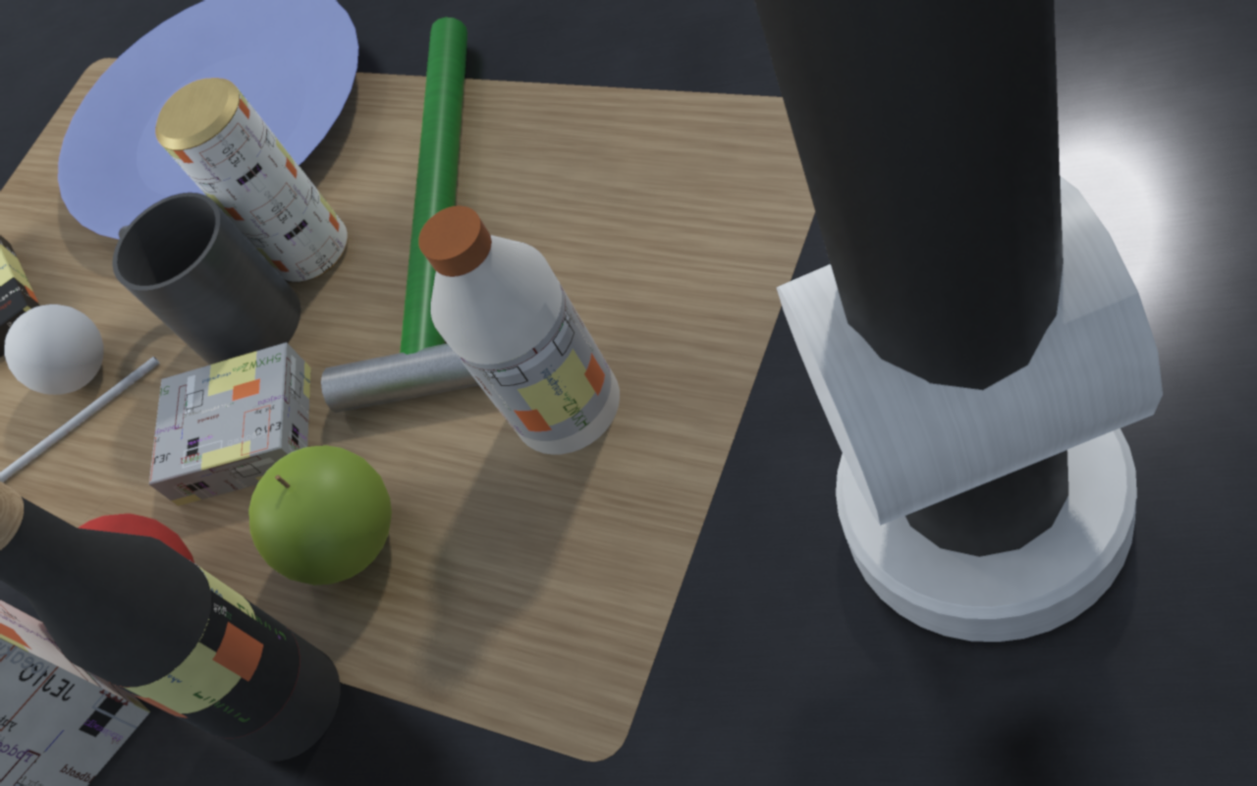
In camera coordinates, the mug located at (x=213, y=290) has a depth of 28.1 inches.
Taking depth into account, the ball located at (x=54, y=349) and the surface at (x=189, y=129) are 7.0 inches apart.
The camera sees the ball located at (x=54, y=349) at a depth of 30.1 inches.
